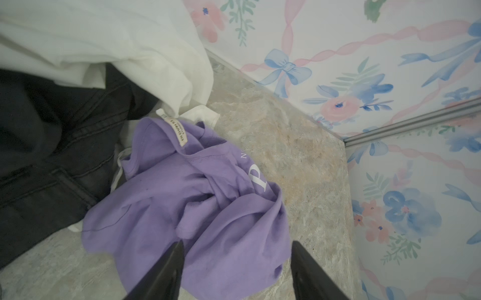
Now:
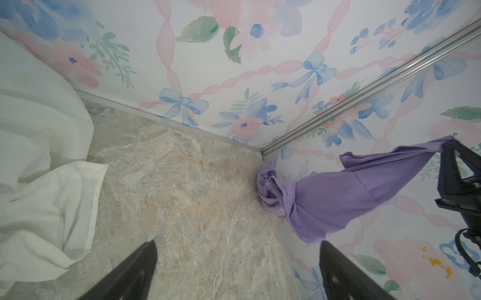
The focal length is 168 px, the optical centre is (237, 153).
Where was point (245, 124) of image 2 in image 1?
[340, 105]
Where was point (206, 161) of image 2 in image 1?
[292, 136]
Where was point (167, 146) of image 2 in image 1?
[261, 113]
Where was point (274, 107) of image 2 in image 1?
[389, 88]
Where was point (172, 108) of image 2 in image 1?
[272, 74]
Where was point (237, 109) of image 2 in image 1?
[340, 85]
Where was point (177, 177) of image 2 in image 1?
[267, 144]
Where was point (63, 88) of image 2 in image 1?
[197, 37]
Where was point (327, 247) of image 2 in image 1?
on the gripper
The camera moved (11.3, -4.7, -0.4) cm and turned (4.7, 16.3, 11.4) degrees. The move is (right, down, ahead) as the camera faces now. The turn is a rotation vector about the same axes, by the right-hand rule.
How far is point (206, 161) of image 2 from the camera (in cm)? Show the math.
Match in image 1: (292, 136)
Lens distortion: small
Corrected for the turn = (292, 136) rotated by (-4.7, -16.3, -11.4) degrees = (240, 145)
Parallax in x = 240 − 206 = 34 px
Pixels from centre = 240 − 237 = 3 px
Depth = (focal length × move right − pixels from centre × move ahead) / parallax = (168 × 11.3 − 3 × (-0.4)) / 34 = (1898.4 − (-1.2)) / 34 = 1899.6 / 34 = 55.9 cm
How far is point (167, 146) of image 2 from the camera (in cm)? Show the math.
Match in image 1: (261, 113)
Lens distortion: small
Corrected for the turn = (261, 113) rotated by (-4.7, -16.3, -11.4) degrees = (206, 128)
Parallax in x = 206 − 167 = 39 px
Pixels from centre = 206 − 237 = -31 px
Depth = (focal length × move right − pixels from centre × move ahead) / parallax = (168 × 11.3 − (-31) × (-0.4)) / 39 = (1898.4 − 12.4) / 39 = 1886 / 39 = 48.4 cm
